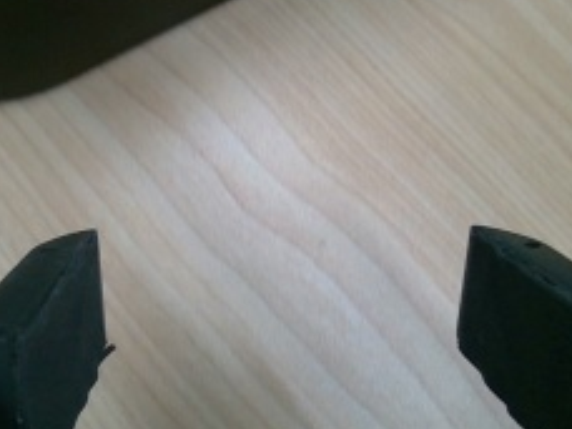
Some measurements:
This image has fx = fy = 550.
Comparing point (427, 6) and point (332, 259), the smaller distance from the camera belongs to point (332, 259).
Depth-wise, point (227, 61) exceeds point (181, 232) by 2.5 centimetres.
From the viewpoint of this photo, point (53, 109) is 14.9 centimetres away.
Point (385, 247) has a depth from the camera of 16.3 centimetres.
